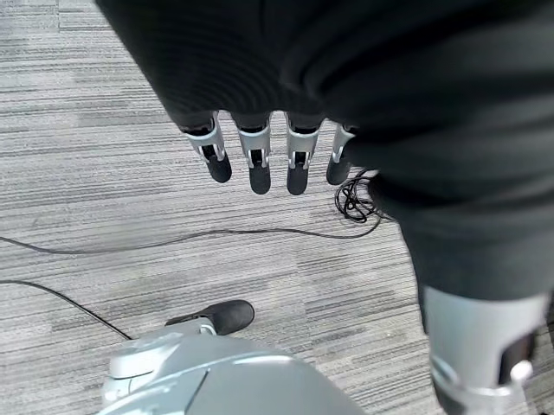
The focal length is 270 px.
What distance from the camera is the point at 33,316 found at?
1.714 feet

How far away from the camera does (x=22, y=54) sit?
623 mm

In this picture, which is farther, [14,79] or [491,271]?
[14,79]

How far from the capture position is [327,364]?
606 millimetres

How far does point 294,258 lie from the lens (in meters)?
0.637

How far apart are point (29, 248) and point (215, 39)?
2.281 ft

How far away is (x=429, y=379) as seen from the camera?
0.651 meters

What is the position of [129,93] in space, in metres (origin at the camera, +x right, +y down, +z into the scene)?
(-0.360, -0.310, 0.641)

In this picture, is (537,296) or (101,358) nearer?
(537,296)

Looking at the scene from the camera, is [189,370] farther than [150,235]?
No

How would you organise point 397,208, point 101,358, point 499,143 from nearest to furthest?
point 499,143
point 397,208
point 101,358

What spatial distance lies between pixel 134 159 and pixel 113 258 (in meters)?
0.226

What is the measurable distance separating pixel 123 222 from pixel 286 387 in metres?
0.563

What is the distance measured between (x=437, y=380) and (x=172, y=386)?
144 millimetres

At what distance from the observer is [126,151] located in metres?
0.616

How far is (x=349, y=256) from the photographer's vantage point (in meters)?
0.667

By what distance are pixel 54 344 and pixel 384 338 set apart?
0.694m

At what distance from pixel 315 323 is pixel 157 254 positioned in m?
0.383

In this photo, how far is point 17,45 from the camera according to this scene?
624 mm

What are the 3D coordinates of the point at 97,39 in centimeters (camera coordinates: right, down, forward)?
(-44.5, -45.0, 65.1)

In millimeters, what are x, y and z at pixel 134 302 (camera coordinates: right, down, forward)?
(-302, 160, 559)

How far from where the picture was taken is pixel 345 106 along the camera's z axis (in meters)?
0.064

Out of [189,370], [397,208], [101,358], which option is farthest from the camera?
[101,358]
